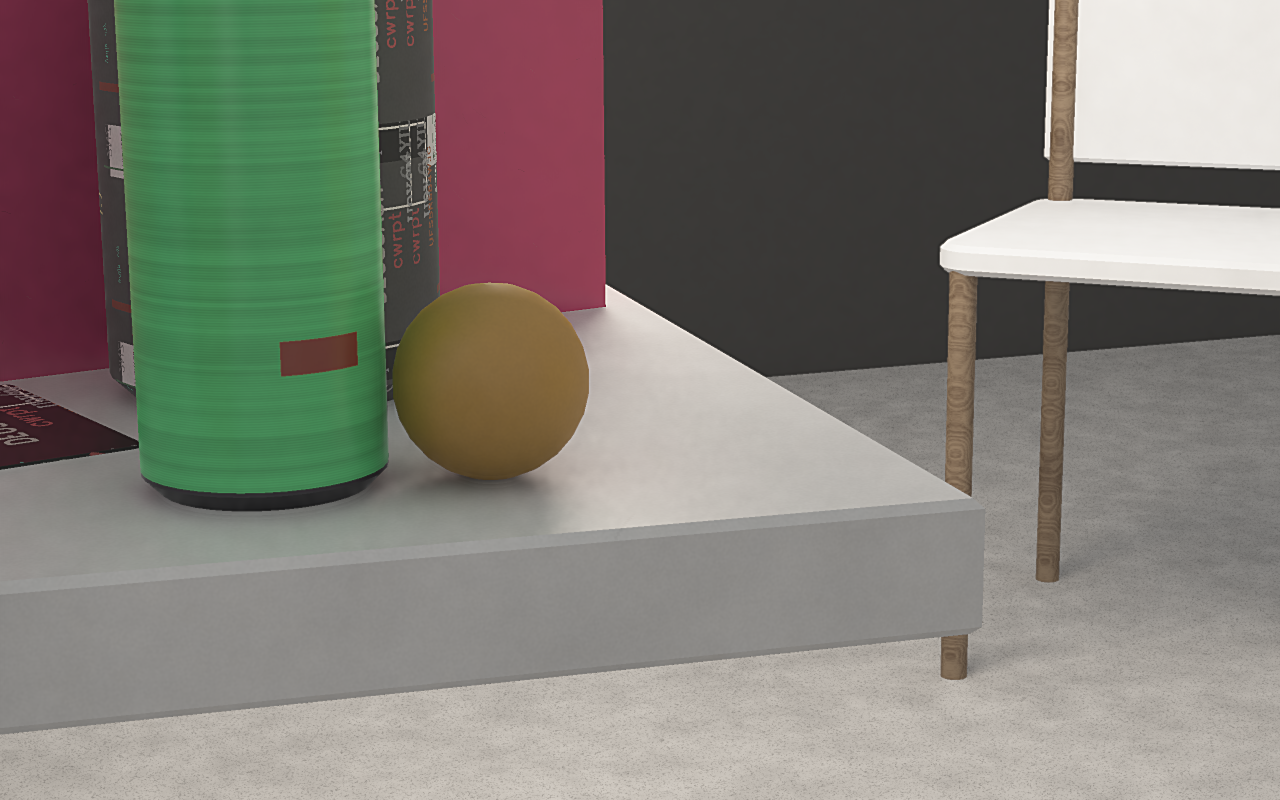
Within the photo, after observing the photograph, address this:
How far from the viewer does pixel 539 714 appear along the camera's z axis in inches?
88.56

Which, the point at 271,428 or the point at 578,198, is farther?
the point at 578,198

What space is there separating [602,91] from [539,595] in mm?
275

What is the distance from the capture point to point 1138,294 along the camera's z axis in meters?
4.089

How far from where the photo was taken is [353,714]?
225.3 cm

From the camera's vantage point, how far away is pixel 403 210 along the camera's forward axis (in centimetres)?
55.3

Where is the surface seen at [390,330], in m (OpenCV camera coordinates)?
(-0.062, -0.017, 0.554)

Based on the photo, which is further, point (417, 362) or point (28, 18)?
point (28, 18)

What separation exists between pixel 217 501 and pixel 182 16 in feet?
0.324

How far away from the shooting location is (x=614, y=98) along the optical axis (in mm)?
3666

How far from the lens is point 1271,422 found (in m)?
3.499

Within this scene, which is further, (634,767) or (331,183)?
(634,767)

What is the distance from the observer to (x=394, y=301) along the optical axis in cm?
55.4

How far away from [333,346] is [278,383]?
14 millimetres

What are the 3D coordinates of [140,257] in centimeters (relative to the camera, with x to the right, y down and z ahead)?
(-10.2, -2.9, 45.7)

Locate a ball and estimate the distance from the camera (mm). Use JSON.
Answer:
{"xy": [490, 381], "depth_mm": 463}

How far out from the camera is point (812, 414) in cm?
54.8

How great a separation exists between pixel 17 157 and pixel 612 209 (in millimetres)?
3132
